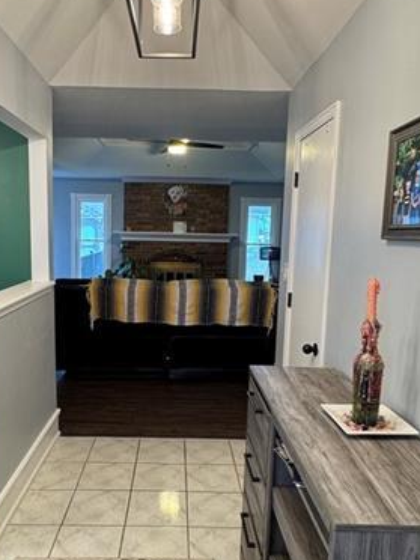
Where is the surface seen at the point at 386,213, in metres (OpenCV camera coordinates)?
(0.57, -0.22, 1.65)

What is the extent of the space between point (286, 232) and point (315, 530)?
2103mm

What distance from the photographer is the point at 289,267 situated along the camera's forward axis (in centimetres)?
307

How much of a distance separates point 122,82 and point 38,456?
7.97ft

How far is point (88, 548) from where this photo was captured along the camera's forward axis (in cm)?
214

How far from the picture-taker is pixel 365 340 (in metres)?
1.37

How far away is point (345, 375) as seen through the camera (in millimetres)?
1949

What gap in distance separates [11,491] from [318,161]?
2.30m

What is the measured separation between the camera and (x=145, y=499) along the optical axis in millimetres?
2593

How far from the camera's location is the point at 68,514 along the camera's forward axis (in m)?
2.40

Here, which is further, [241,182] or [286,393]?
[241,182]

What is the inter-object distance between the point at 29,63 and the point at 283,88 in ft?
5.15

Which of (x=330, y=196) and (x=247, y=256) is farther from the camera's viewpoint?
(x=247, y=256)

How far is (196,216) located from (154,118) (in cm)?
494

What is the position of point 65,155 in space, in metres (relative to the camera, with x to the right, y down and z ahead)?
(-2.26, -1.92, 7.37)

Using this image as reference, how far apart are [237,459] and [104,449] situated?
2.90ft

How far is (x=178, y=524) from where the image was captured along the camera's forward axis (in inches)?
93.6

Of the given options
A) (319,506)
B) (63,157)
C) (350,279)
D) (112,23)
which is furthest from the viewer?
(63,157)

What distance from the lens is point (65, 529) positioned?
2274mm

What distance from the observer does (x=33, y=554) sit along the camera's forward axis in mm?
2077

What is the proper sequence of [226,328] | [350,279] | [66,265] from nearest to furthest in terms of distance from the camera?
[350,279] < [226,328] < [66,265]

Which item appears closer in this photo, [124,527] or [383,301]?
[383,301]

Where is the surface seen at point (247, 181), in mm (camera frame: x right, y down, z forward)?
(644, -1773, 8854)
